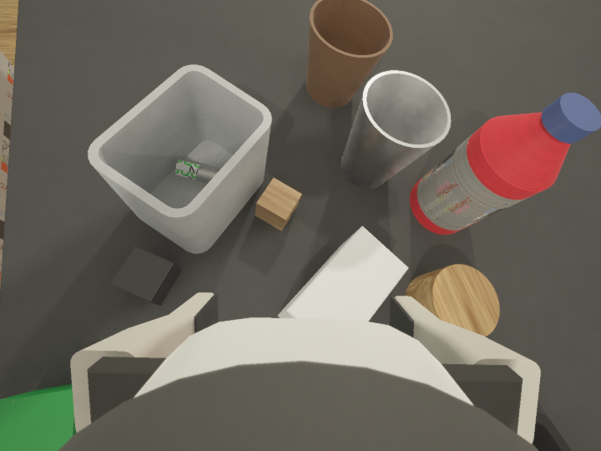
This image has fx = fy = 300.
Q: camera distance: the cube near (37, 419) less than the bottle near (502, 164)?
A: yes
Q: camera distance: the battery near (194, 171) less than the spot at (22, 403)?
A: no
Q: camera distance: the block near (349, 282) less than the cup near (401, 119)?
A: yes
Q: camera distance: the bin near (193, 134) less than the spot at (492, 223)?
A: yes
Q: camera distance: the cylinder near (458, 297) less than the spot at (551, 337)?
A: yes
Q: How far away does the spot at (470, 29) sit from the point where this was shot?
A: I'd say 0.447 meters.
